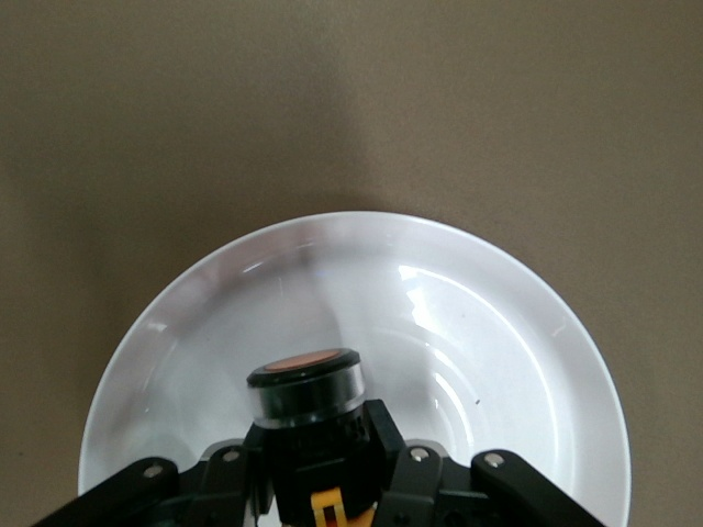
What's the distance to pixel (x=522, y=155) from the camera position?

Pixel (x=522, y=155) appears at a camera distance of 15.8 centimetres.

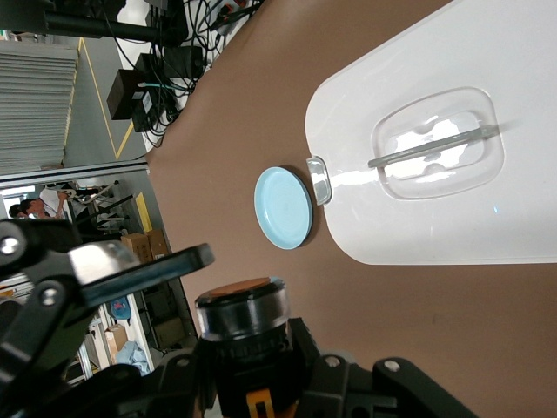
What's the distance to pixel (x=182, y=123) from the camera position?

Pixel (x=182, y=123) appears at a camera distance of 105.2 centimetres.

